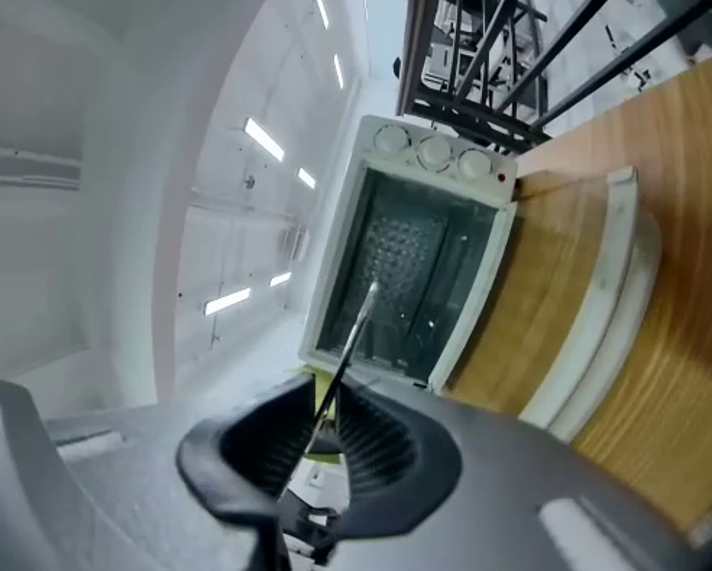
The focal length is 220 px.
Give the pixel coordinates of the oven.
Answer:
[417, 260]

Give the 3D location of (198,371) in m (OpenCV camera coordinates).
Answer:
(-2.645, 1.550, 3.089)

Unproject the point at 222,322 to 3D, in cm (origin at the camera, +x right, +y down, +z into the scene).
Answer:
(-259.2, 76.7, 378.8)

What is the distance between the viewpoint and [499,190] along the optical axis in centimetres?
28.5

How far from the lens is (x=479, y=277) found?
0.331 m

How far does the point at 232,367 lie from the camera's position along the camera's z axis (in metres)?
3.566

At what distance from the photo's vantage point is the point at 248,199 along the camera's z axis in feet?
11.822

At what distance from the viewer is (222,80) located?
89.1 cm

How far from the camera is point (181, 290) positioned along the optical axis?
104.98 inches

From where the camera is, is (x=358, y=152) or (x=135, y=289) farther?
(x=135, y=289)

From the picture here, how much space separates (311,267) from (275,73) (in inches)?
180.75

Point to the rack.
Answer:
(349,336)

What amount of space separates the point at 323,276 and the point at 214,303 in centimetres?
321.2

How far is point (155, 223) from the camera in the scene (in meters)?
0.929

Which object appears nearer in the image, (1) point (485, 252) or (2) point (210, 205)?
(1) point (485, 252)

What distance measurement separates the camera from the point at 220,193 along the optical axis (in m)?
2.868

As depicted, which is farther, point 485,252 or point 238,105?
point 238,105

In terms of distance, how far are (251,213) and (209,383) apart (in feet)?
10.544

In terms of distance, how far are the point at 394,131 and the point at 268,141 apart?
10.995 feet
